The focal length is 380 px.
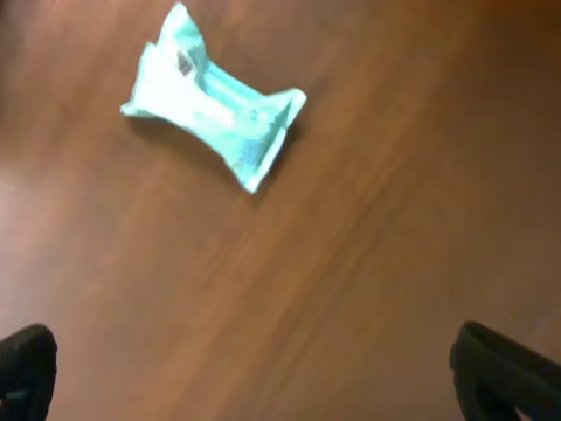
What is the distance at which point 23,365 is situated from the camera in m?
0.075

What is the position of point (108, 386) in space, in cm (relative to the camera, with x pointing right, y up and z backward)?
(-16.2, -16.5, -34.8)

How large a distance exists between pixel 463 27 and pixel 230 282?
0.297 metres

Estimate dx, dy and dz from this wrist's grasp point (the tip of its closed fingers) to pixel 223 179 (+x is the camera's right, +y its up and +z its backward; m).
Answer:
(-0.044, 0.060, -0.222)

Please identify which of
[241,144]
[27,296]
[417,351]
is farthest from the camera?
[417,351]

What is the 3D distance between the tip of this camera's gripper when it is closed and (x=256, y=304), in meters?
0.267

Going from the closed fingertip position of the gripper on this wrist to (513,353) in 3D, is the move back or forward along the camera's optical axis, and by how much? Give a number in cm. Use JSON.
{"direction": "back", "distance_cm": 2.2}

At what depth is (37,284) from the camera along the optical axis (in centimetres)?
30.9

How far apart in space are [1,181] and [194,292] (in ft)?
0.579

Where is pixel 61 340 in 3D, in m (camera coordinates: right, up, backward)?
(-0.194, -0.115, -0.327)

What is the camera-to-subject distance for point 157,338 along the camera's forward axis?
34.5cm

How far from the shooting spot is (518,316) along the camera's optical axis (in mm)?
427

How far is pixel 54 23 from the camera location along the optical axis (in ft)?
0.859

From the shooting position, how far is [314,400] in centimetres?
40.2

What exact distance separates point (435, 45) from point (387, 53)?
1.71 inches

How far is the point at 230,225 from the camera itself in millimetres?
329

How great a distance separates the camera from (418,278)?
38.5cm

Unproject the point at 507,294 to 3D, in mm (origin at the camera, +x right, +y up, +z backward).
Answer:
(245, -90, -414)

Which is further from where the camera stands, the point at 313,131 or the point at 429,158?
the point at 429,158

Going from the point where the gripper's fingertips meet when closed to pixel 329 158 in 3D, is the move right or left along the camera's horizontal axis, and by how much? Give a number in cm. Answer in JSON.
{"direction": "right", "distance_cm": 4.5}

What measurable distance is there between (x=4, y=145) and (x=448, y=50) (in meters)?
0.364

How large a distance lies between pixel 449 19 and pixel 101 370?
1.421ft

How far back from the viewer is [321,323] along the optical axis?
0.376m

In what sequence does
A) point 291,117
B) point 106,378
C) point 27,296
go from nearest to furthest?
point 291,117
point 27,296
point 106,378

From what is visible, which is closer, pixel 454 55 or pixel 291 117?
pixel 291 117

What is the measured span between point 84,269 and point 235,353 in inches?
6.27
